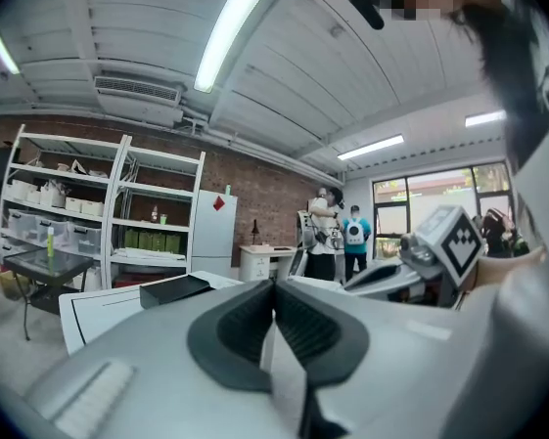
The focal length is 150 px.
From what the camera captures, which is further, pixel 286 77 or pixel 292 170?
pixel 292 170

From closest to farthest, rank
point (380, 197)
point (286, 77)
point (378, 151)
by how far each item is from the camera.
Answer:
point (286, 77)
point (378, 151)
point (380, 197)

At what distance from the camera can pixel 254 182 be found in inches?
114.64

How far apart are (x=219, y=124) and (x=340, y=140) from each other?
2218mm

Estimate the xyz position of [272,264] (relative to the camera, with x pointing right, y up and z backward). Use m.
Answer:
(-0.038, -0.954, -3.068)

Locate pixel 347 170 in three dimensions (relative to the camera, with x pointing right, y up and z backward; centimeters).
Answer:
(221.5, 144.3, -403.8)

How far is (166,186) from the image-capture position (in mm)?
1983

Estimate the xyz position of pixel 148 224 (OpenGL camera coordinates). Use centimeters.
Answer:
(-144.9, -8.1, -138.7)

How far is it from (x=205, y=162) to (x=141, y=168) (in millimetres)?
1061

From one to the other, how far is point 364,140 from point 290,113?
5.332ft

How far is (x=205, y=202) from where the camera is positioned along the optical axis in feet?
5.855

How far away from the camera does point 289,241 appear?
3.482 m

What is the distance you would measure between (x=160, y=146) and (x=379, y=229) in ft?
17.785

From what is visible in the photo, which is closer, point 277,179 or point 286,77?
point 286,77

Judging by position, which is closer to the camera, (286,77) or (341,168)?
(286,77)

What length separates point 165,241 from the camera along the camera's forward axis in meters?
1.671

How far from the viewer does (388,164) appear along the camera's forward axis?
3191mm

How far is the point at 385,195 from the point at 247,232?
149.67 inches

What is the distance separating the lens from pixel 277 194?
10.669 feet

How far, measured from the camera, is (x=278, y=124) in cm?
231.1

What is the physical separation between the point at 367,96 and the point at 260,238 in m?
3.024

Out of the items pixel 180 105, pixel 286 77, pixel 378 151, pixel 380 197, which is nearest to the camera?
pixel 286 77

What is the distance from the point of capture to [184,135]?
2.024 m
